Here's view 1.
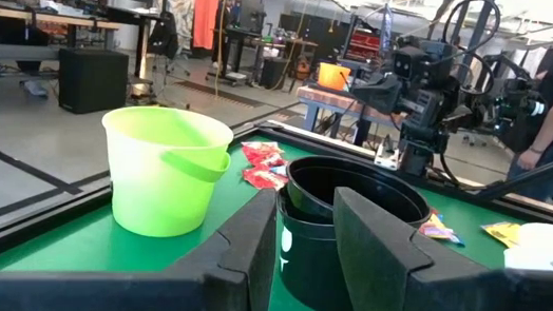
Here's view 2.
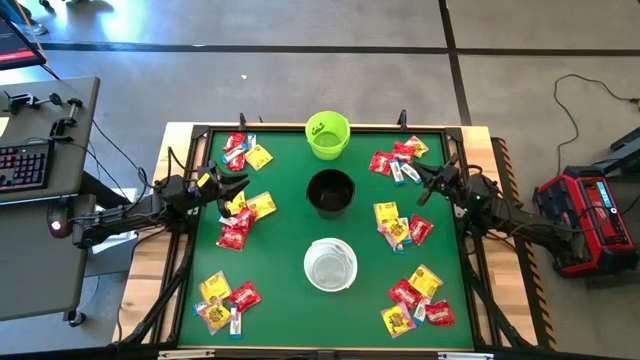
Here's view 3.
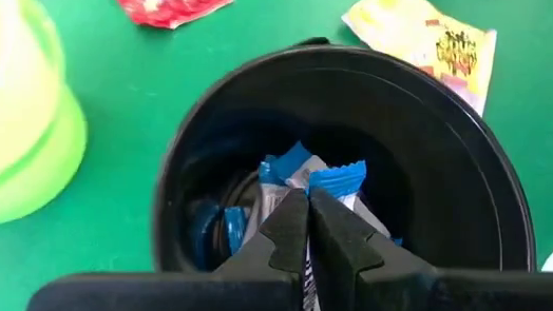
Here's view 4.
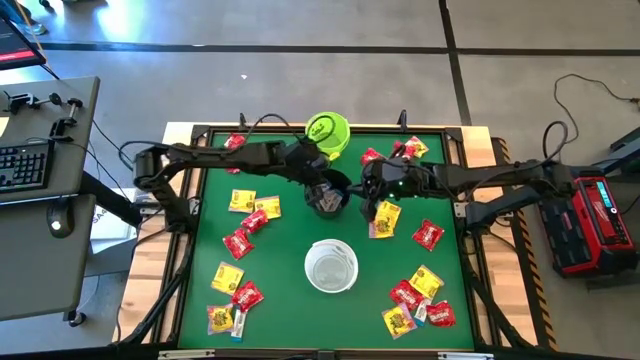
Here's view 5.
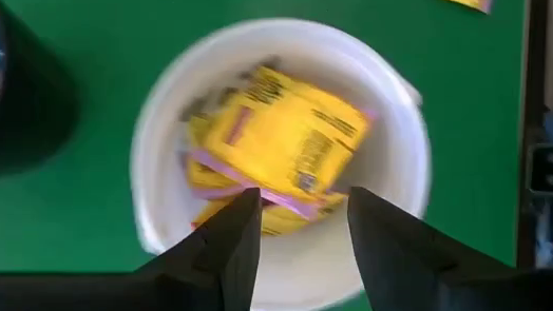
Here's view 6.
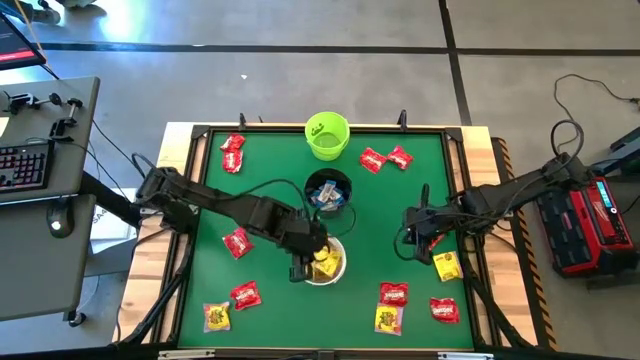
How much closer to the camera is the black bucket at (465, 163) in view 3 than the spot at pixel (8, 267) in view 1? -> 147 millimeters
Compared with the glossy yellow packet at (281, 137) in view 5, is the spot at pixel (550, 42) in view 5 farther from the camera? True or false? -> True
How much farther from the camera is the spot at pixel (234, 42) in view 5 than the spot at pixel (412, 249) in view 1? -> 108 millimeters
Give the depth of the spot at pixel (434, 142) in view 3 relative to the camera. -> 169 millimeters
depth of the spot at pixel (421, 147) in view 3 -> 176 millimeters
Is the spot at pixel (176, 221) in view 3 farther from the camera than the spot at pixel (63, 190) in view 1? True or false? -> False
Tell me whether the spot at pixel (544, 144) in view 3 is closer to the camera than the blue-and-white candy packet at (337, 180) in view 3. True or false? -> False
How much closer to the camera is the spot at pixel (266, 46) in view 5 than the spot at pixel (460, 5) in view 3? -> 126 millimeters
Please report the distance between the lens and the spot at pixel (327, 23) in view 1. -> 4674 millimeters
